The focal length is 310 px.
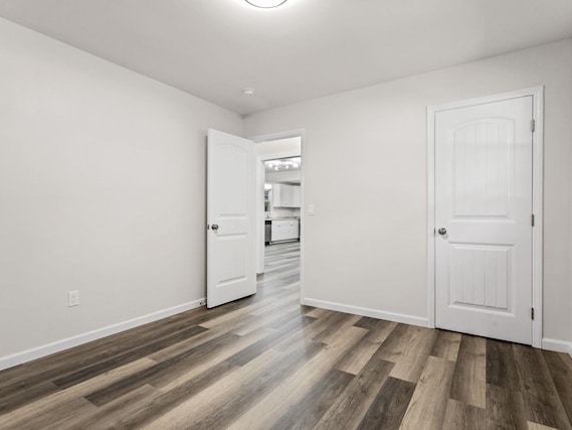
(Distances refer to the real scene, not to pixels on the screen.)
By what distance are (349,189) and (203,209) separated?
168cm

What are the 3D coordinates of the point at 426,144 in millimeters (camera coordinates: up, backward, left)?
(658, -2927, -1316)

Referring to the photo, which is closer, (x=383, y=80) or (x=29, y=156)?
(x=29, y=156)

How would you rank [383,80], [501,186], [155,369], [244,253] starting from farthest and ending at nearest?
[244,253] > [383,80] > [501,186] > [155,369]

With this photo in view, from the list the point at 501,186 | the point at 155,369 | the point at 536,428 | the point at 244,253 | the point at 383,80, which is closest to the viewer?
the point at 536,428

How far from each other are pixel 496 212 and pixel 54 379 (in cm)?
346

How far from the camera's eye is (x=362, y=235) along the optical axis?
10.8 ft

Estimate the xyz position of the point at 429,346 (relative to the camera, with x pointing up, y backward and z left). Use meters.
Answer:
(-1.05, -2.50, -1.15)

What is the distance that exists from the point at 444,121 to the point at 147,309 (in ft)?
10.9

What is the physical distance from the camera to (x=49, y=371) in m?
2.13

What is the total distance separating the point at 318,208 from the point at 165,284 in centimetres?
182

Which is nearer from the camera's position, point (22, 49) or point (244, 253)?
point (22, 49)

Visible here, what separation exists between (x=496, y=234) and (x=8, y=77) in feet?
12.7

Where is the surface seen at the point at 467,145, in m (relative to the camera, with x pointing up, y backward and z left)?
(0.61, -2.74, -1.59)

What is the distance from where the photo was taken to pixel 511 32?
227 cm

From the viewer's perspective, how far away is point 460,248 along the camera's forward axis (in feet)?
9.13

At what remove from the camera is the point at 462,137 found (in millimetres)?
2759

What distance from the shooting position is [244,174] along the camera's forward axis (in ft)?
13.0

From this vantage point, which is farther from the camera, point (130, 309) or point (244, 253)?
point (244, 253)

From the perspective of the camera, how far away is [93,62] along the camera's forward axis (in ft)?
8.68

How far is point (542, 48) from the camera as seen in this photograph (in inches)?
95.9

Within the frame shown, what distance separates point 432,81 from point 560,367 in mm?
2469

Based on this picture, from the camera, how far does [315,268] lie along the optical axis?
3.62 meters
